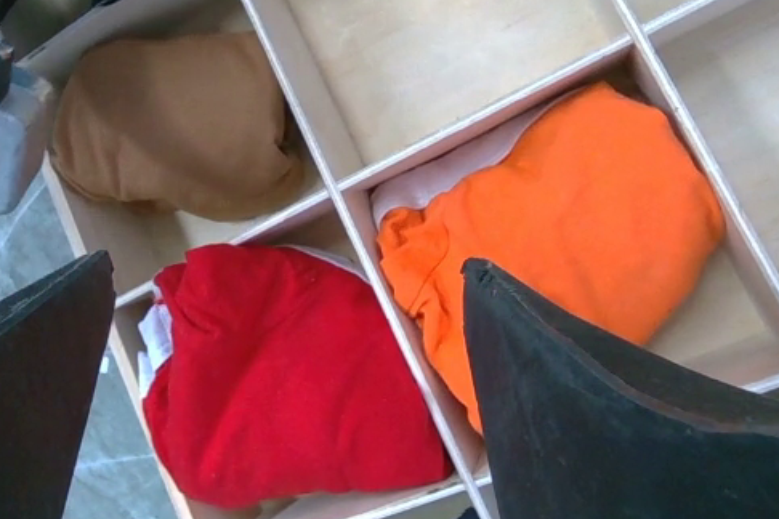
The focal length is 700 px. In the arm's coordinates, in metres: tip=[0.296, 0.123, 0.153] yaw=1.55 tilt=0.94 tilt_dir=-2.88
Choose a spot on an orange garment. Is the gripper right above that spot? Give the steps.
Orange garment: at (592, 213)
Where the gripper would land: (399, 246)
Gap right in the picture ≈ 0.064 m
Gap up in the picture ≈ 0.012 m
Picture right, in the arm's axes = (cos(yaw), sin(yaw)) = (cos(1.55), sin(1.55)) = (0.021, 1.000)
Picture up, in the arm's axes = (-sin(yaw), cos(yaw)) = (-1.000, 0.021)
Move = gap right × picture right + gap up × picture up = 0.064 × (0.021, 1.000) + 0.012 × (-1.000, 0.021) = (-0.011, 0.064) m
Target = tip + move = (0.296, 0.123) + (-0.011, 0.064) = (0.285, 0.187) m
Length of the move = √((-0.011)² + 0.064²) = 0.065 m
Lined up (within 0.02 m)? 0.065 ≥ 0.02, so no
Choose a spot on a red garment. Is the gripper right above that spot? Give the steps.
Red garment: at (284, 402)
Where the gripper would land: (399, 246)
Gap right in the picture ≈ -0.038 m
Gap up in the picture ≈ -0.055 m
Picture right, in the arm's axes = (cos(yaw), sin(yaw)) = (cos(1.55), sin(1.55)) = (0.021, 1.000)
Picture up, in the arm's axes = (-sin(yaw), cos(yaw)) = (-1.000, 0.021)
Move = gap right × picture right + gap up × picture up = -0.038 × (0.021, 1.000) + (-0.055) × (-1.000, 0.021) = (0.054, -0.039) m
Target = tip + move = (0.296, 0.123) + (0.054, -0.039) = (0.350, 0.084) m
Length of the move = √(0.054² + (-0.039)²) = 0.067 m
Lined up (within 0.02 m)? 0.067 ≥ 0.02, so no
